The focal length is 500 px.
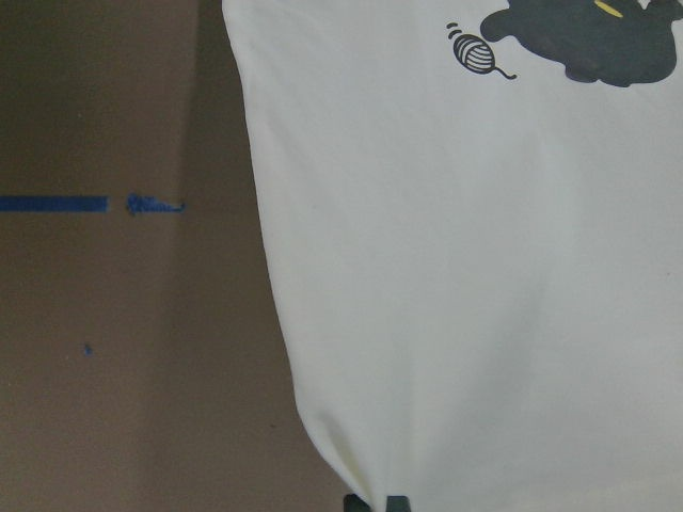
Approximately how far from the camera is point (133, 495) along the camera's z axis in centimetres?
30.3

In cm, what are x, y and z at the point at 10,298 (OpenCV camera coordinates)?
(-21.1, 2.5, 31.4)

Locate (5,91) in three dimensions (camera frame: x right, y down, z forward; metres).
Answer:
(-0.211, -0.105, 0.309)

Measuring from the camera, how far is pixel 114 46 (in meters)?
0.317

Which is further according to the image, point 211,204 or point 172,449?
point 211,204

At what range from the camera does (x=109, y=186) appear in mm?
324

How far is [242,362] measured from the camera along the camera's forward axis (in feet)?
1.060

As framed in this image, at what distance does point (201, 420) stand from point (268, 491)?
6.1 cm

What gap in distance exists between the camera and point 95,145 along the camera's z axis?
322 mm

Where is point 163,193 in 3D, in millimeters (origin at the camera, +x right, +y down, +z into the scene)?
(-118, -43, 330)

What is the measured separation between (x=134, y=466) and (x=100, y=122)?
219mm

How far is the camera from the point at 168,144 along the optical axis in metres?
0.329

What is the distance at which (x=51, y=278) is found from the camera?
0.318 meters

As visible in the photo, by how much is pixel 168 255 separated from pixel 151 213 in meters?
0.030

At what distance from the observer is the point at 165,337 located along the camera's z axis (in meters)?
0.322

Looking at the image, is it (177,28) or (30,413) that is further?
(177,28)

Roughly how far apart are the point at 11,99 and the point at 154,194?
103 mm

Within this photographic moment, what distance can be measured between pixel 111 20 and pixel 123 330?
0.649ft

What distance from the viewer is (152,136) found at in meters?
0.327

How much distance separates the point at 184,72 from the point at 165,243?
0.113 meters
